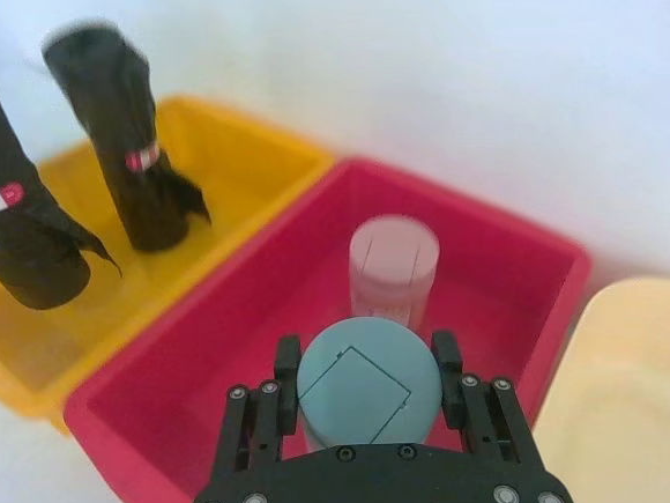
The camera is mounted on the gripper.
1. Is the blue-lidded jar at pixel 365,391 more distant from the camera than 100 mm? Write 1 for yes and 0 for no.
1
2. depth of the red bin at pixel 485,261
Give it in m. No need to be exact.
0.31 m
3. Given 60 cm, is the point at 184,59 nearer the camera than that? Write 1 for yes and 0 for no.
1
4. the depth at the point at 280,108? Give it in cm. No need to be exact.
37 cm
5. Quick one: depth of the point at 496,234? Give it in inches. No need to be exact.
11 in
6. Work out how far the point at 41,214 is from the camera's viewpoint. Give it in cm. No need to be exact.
23 cm
